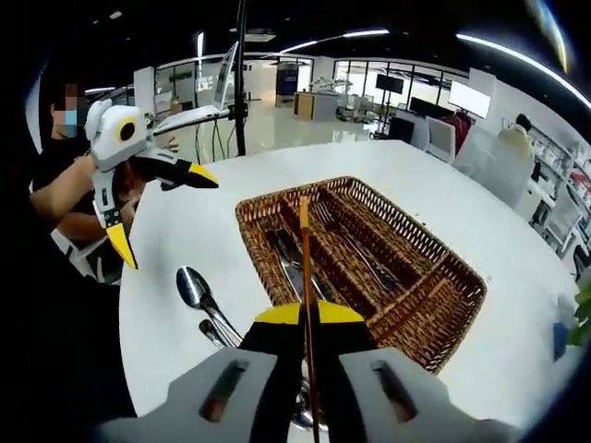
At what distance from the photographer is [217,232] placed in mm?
327

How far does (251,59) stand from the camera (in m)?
4.33

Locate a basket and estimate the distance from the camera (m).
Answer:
(358,263), 0.282 m

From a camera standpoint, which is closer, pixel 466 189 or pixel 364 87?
pixel 466 189

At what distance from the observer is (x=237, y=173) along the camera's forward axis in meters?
0.50

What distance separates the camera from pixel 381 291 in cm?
24.3

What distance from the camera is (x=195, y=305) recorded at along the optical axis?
0.20 metres

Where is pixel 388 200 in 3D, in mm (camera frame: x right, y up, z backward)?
(152, 27, -339)

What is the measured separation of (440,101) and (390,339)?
17.241ft

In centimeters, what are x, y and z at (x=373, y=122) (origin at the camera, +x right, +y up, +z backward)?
(176.7, 245.3, -451.2)

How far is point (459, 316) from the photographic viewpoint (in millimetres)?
193

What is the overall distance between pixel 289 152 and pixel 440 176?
57.1 cm

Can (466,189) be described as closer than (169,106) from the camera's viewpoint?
Yes

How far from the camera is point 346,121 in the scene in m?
4.60

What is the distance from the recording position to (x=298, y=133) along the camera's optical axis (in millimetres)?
3502

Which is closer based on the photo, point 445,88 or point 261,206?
point 261,206

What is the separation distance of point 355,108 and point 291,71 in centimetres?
234.5

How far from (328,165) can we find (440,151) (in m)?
1.67
